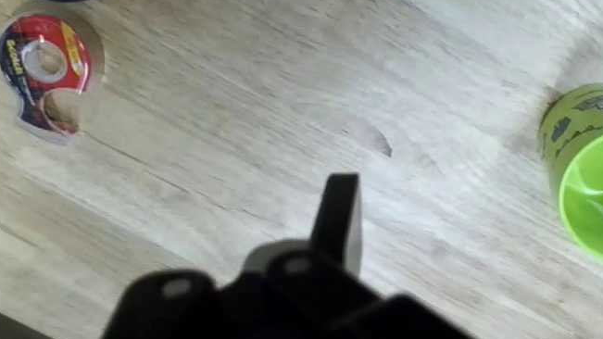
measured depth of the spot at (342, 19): 45 centimetres
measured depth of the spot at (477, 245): 50 centimetres
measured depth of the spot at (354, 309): 10 centimetres
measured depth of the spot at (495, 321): 52 centimetres
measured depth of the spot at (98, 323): 58 centimetres
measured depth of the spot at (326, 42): 46 centimetres
